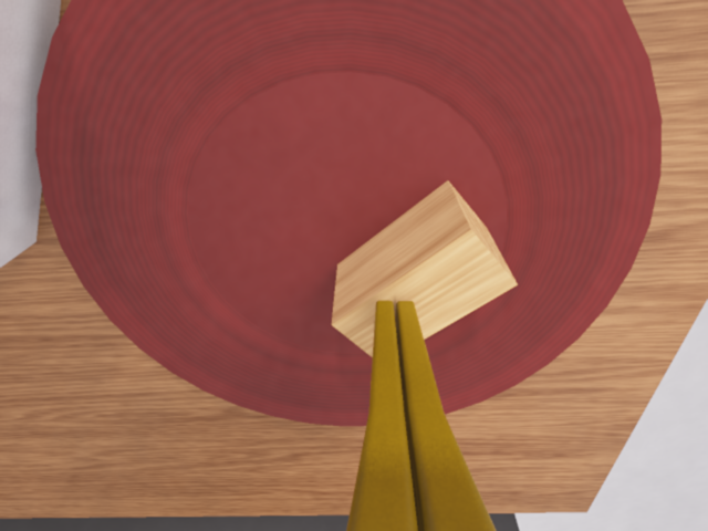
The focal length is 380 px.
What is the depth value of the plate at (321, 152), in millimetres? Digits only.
147
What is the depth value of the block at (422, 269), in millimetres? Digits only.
128
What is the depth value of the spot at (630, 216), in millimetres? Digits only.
148
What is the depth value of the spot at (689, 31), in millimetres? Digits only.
126
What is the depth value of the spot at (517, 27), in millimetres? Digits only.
116
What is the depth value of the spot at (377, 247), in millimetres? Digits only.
158
